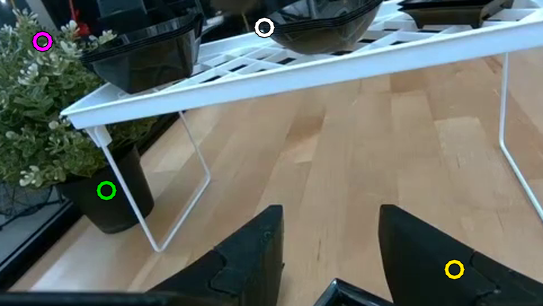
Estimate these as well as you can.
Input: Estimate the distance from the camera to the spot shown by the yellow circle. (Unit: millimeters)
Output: 64
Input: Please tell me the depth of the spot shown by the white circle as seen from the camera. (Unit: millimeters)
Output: 250
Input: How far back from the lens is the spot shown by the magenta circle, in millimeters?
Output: 326
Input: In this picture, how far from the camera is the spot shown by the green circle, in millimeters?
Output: 366
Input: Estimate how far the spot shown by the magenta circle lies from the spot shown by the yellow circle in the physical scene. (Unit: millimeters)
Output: 367
